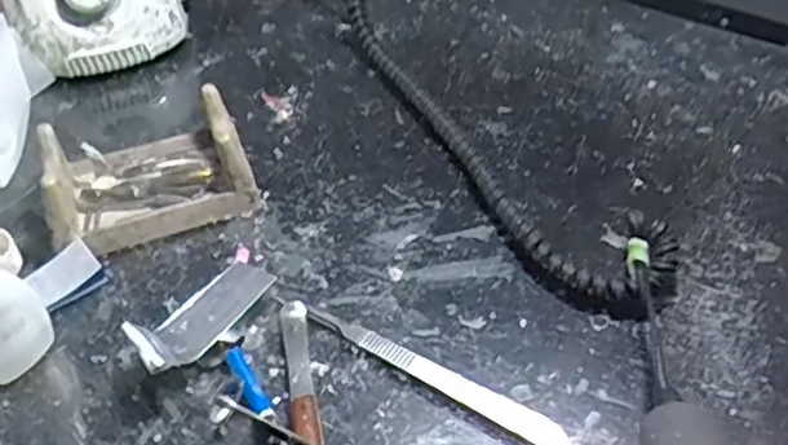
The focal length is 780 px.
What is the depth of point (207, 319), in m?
0.32
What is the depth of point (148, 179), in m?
0.37
